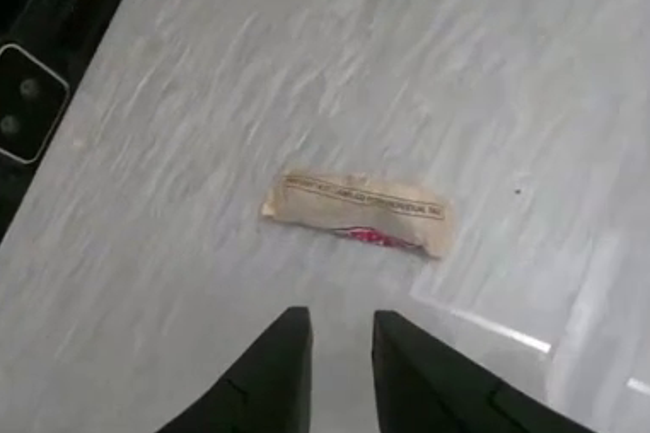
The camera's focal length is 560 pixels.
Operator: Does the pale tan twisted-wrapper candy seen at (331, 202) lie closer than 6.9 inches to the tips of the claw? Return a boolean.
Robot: True
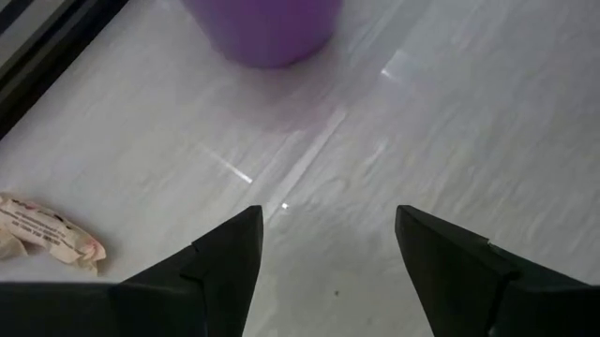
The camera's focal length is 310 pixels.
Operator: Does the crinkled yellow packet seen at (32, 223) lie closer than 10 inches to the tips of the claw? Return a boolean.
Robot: True
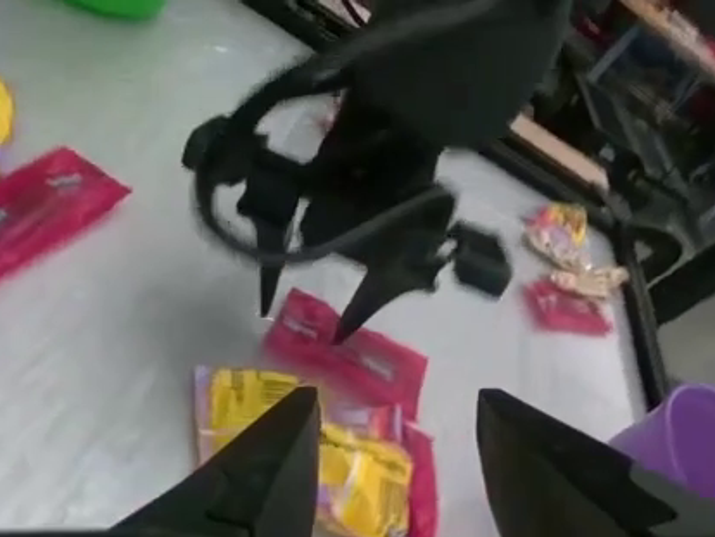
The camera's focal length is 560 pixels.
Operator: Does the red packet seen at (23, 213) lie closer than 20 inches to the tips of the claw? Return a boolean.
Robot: True
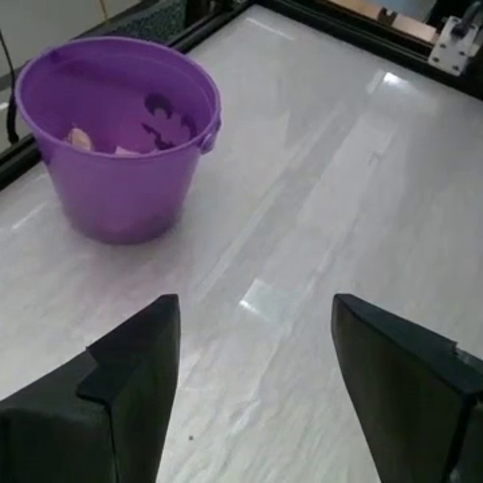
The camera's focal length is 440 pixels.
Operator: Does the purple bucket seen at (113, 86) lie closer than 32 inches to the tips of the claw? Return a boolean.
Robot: True
